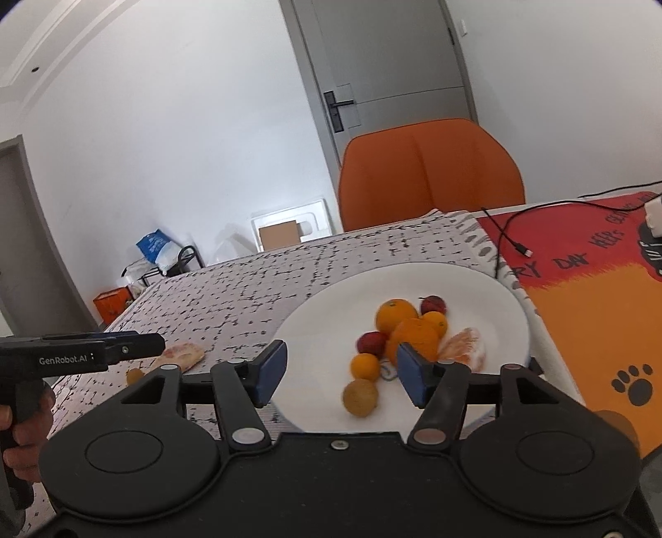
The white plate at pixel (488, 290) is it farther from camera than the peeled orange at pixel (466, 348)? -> Yes.
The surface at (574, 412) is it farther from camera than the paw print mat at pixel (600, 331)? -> No.
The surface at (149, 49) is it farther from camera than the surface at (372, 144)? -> Yes.
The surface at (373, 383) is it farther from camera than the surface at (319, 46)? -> No.
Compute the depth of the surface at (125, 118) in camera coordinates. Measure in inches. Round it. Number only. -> 61
